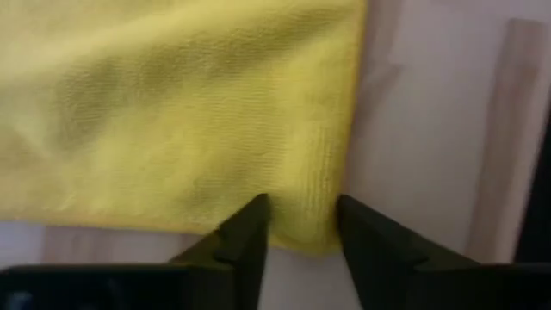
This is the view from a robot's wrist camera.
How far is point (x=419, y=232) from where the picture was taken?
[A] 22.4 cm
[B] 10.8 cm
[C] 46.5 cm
B
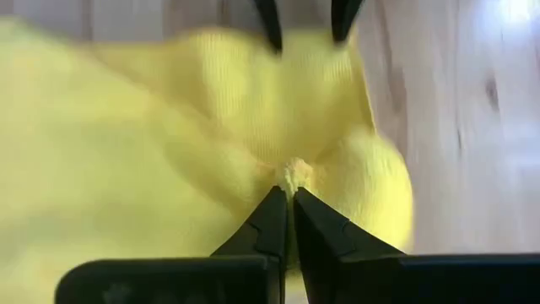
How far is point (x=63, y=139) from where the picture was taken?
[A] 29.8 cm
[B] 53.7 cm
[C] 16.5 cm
C
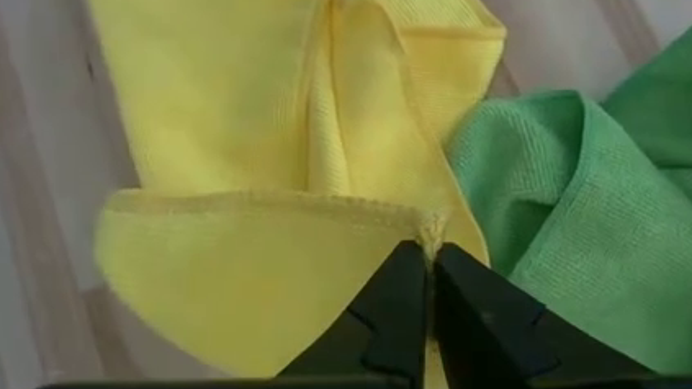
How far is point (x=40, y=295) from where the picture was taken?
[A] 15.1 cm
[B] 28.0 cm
B
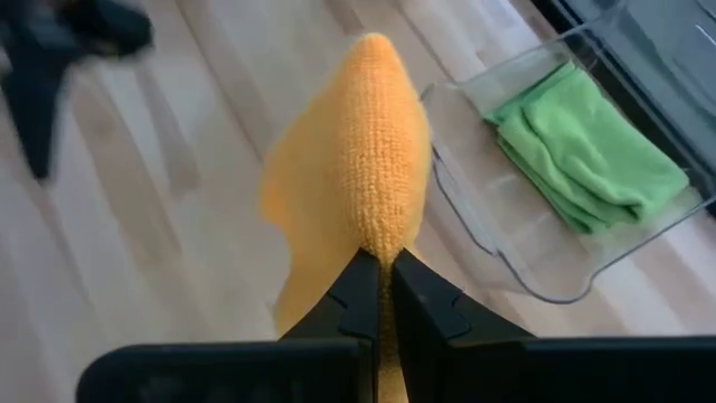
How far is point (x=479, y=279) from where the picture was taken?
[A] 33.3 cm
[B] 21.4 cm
A
